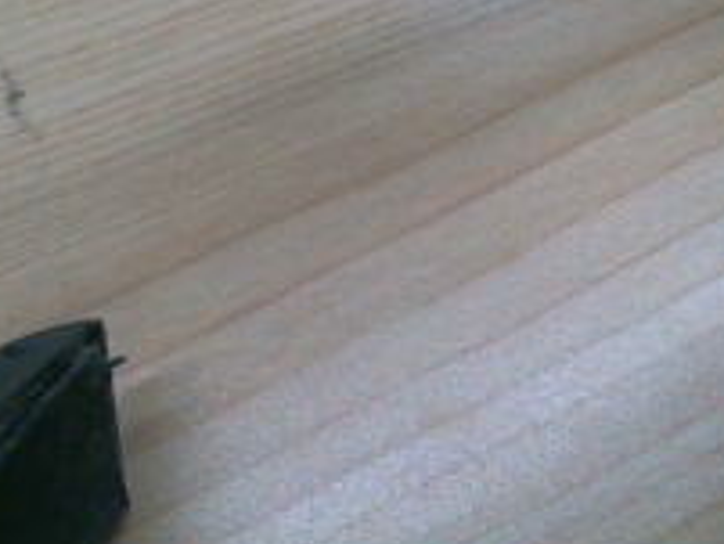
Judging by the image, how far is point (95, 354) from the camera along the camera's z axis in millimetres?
81

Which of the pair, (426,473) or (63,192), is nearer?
(426,473)

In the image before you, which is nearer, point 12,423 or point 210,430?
point 12,423

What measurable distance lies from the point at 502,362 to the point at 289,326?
0.095 feet

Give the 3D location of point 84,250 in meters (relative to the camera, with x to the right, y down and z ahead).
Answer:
(-0.040, -0.003, 0.113)

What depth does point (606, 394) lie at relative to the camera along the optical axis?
101 mm

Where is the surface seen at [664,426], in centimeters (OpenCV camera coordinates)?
(3.9, 2.0, 9.8)

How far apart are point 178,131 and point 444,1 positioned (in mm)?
49

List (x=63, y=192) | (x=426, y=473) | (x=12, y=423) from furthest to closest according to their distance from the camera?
1. (x=63, y=192)
2. (x=426, y=473)
3. (x=12, y=423)

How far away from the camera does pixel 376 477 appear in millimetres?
97

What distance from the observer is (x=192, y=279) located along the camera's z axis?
11.1 cm

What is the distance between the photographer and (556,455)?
3.83 inches

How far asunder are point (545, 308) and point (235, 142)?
0.173ft

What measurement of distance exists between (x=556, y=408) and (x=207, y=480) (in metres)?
0.046

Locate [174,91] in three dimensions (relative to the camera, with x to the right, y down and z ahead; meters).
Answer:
(-0.029, -0.028, 0.126)

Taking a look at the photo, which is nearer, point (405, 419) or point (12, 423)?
point (12, 423)

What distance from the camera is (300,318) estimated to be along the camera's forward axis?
0.107 m

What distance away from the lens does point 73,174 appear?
11.9cm

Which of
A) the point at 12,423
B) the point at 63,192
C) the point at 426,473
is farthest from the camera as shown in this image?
the point at 63,192

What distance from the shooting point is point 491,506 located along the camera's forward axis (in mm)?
95

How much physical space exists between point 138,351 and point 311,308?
0.024m

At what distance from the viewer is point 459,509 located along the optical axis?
3.73 inches
